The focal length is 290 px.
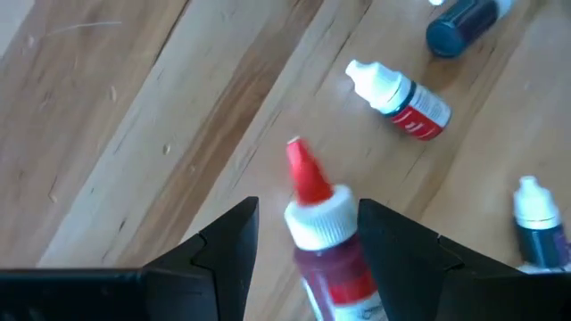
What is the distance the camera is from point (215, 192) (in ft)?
0.41

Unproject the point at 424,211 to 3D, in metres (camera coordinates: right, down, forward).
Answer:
(0.070, 0.025, 0.147)

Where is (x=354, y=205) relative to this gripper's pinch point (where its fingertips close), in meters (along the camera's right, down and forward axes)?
(0.015, -0.003, 0.000)

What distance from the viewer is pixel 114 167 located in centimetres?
11.5

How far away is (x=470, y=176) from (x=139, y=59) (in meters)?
0.17

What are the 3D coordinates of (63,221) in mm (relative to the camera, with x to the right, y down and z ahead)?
(-89, 23, 114)

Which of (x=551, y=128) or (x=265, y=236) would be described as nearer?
(x=265, y=236)

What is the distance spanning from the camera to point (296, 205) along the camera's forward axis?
11.2cm

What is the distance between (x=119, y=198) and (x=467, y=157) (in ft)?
0.54

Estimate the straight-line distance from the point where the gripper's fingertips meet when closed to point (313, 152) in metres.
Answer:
0.03

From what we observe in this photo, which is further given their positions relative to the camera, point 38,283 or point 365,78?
point 365,78

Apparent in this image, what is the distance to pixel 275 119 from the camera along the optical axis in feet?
0.41

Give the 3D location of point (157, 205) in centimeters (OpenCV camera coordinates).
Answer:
(-5.4, 1.8, 12.0)

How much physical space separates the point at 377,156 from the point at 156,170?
0.10 m

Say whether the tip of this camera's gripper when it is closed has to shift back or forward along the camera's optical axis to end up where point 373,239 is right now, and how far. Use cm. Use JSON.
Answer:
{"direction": "back", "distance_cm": 1.8}

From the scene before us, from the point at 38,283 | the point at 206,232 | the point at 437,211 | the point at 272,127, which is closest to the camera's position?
the point at 38,283

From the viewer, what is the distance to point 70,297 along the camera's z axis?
3.5 centimetres

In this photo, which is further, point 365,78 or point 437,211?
point 437,211

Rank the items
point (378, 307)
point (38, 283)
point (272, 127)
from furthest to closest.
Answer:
1. point (272, 127)
2. point (378, 307)
3. point (38, 283)

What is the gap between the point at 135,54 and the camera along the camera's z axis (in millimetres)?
111

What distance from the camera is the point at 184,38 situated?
0.372 ft

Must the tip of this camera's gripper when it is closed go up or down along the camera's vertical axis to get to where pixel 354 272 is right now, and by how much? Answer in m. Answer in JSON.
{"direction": "down", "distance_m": 0.020}

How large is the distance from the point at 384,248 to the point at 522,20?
0.14m

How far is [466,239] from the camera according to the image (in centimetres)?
15.5

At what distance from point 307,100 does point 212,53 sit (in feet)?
0.14

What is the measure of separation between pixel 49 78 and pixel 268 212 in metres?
0.10

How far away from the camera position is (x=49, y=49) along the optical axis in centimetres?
10.5
